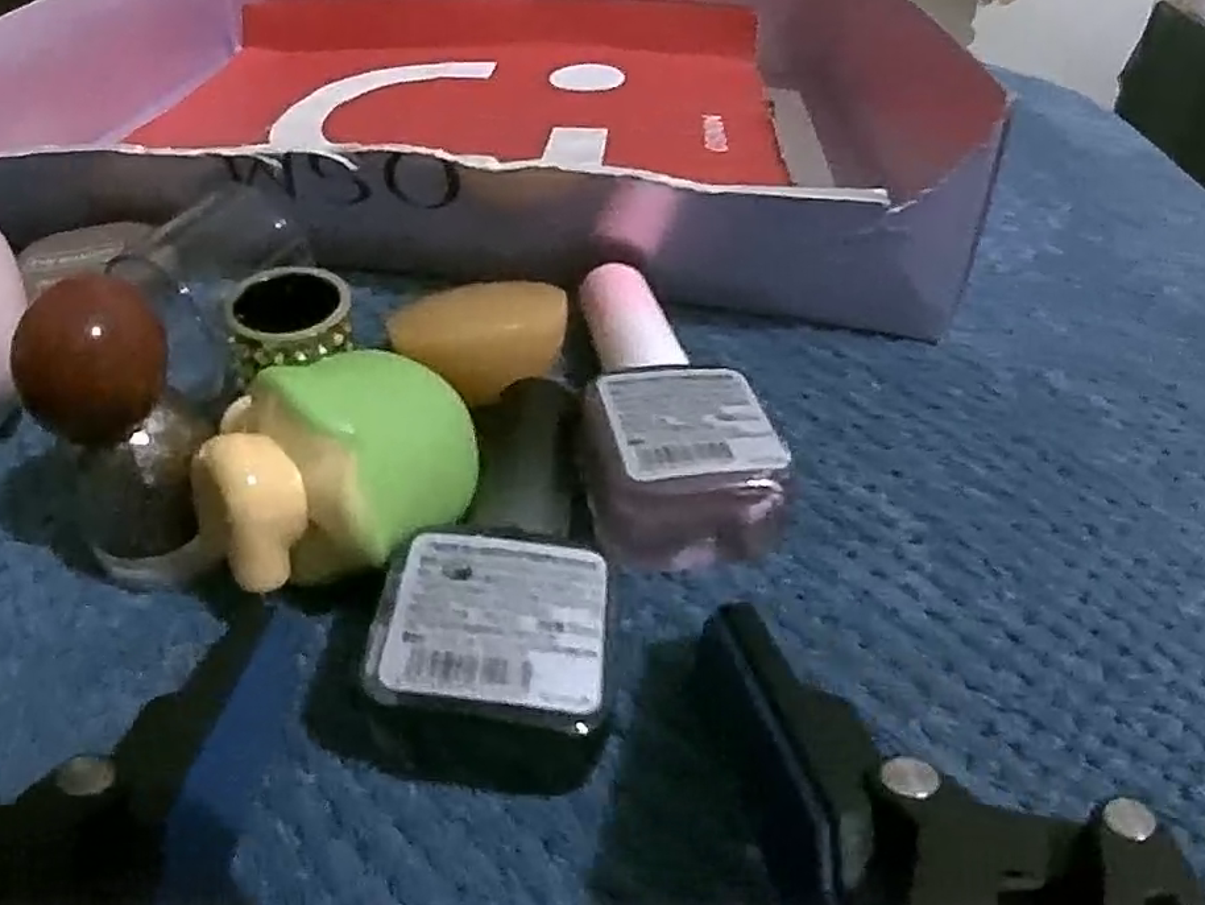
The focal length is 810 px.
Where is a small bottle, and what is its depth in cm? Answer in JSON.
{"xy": [686, 463], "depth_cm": 13.0}
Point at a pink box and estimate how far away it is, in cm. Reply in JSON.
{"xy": [890, 124], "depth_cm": 24.0}
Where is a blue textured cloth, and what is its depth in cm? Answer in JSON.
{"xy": [1133, 534], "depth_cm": 13.6}
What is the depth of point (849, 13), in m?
0.29
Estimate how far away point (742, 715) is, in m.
0.10
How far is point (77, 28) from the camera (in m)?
0.27
